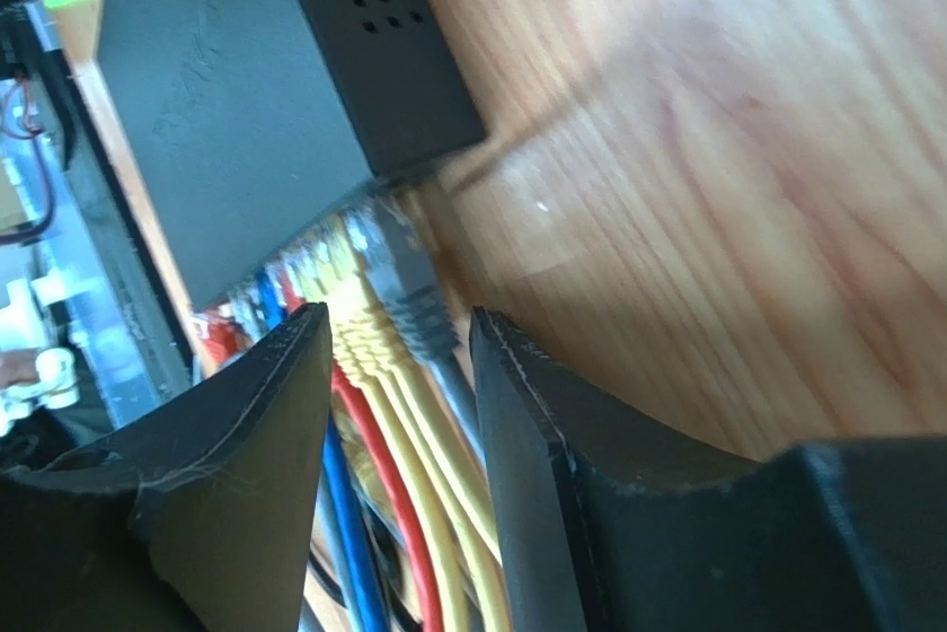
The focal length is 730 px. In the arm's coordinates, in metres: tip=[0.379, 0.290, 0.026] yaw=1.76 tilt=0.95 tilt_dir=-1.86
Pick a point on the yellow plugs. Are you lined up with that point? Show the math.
Yellow plugs: pixel (353, 277)
Spot straight below the gripper: (410, 319)
Gap right in the image: about -0.015 m
Gap up in the image: about 0.004 m
Image right, in the arm's axes = (cos(yaw), sin(yaw)) = (cos(1.76), sin(1.76)) = (-0.188, 0.982)
Image up, in the arm's axes = (-sin(yaw), cos(yaw)) = (-0.982, -0.188)
Move = gap right * image right + gap up * image up = -0.015 * (-0.188, 0.982) + 0.004 * (-0.982, -0.188) = (-0.001, -0.015) m
Goal = tip + move = (0.379, 0.290) + (-0.001, -0.015) = (0.378, 0.275) m
Length of the move = sqrt((-0.001)^2 + (-0.015)^2) = 0.015 m
Lined up (within 0.02 m)? 0.015 < 0.02, so yes
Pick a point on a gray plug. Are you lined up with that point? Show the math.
Gray plug: pixel (403, 277)
Spot straight below the gripper: (410, 319)
Gap right in the image: about 0.000 m
Gap up in the image: about 0.010 m
Image right, in the arm's axes = (cos(yaw), sin(yaw)) = (cos(1.76), sin(1.76)) = (-0.188, 0.982)
Image up, in the arm's axes = (-sin(yaw), cos(yaw)) = (-0.982, -0.188)
Move = gap right * image right + gap up * image up = 0.000 * (-0.188, 0.982) + 0.010 * (-0.982, -0.188) = (-0.010, -0.002) m
Goal = tip + move = (0.379, 0.290) + (-0.010, -0.002) = (0.369, 0.288) m
Length of the move = sqrt((-0.010)^2 + (-0.002)^2) = 0.010 m
Lined up (within 0.02 m)? 0.010 < 0.02, so yes
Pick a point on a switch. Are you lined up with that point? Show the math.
Switch: pixel (210, 87)
Spot straight below the gripper: (410, 319)
Gap right in the image: about -0.059 m
Gap up in the image: about 0.037 m
Image right, in the arm's axes = (cos(yaw), sin(yaw)) = (cos(1.76), sin(1.76)) = (-0.188, 0.982)
Image up, in the arm's axes = (-sin(yaw), cos(yaw)) = (-0.982, -0.188)
Move = gap right * image right + gap up * image up = -0.059 * (-0.188, 0.982) + 0.037 * (-0.982, -0.188) = (-0.025, -0.065) m
Goal = tip + move = (0.379, 0.290) + (-0.025, -0.065) = (0.354, 0.225) m
Length of the move = sqrt((-0.025)^2 + (-0.065)^2) = 0.070 m
Lined up (within 0.02 m)? 0.070 >= 0.02, so no
